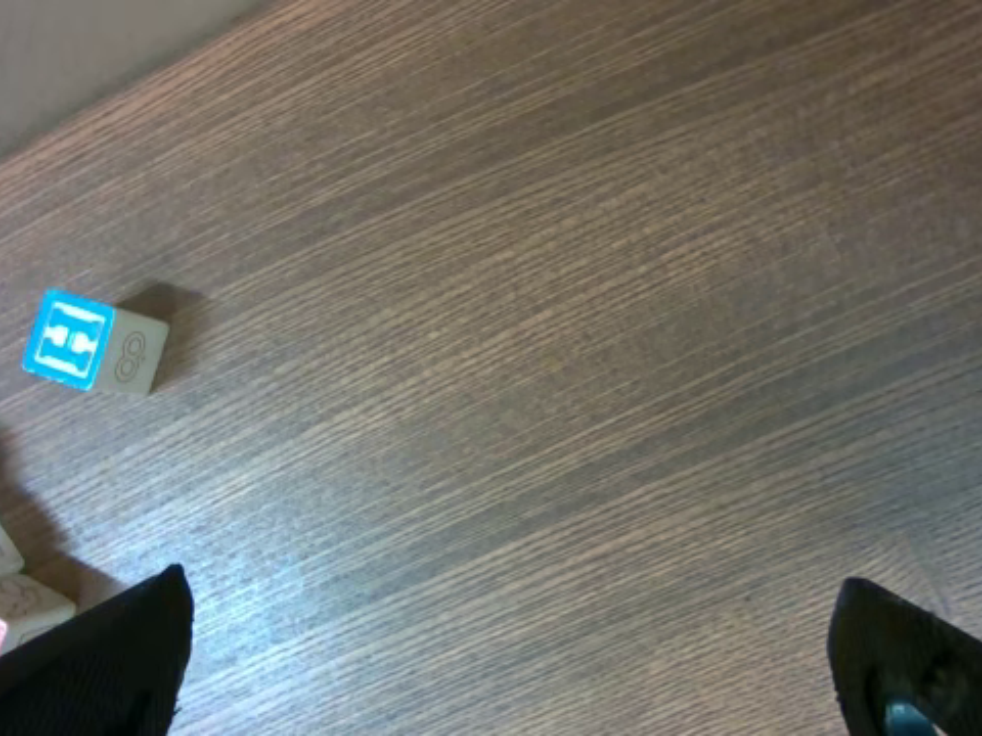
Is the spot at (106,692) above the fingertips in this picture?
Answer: No.
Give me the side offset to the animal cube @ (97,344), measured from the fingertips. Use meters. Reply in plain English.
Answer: The lateral offset of the animal cube @ (97,344) from the gripper fingertips is 0.145 meters left.
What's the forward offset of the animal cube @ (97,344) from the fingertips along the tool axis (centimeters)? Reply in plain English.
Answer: The approach-axis offset between the TCP and the animal cube @ (97,344) is 13.9 centimeters.
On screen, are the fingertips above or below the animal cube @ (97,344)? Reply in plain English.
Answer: In the picture, the fingertips are below the animal cube @ (97,344).
